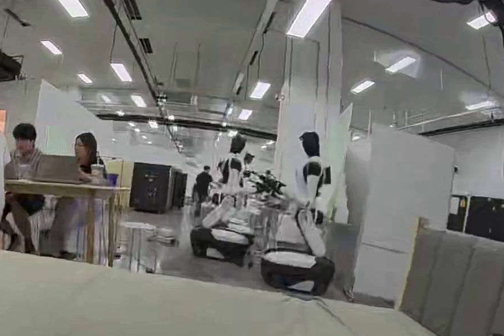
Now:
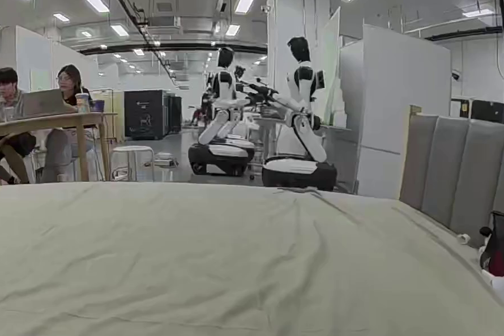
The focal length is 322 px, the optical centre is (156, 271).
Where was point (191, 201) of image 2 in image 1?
[199, 308]
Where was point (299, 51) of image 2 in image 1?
[310, 146]
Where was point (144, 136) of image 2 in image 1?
[148, 208]
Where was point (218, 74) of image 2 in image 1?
[229, 160]
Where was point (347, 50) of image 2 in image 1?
[355, 145]
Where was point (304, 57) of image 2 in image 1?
[314, 152]
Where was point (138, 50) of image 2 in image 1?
[152, 122]
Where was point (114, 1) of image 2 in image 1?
[137, 71]
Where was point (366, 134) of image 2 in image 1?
[367, 231]
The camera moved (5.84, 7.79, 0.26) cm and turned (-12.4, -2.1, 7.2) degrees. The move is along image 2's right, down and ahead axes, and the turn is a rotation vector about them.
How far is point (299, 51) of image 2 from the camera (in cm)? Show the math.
In image 1: (310, 146)
Lens distortion: too large to triangulate
Estimated depth ≈ 229.4 cm
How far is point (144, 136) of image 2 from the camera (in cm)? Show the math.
In image 1: (148, 208)
Lens distortion: too large to triangulate
Estimated depth ≈ 721.8 cm
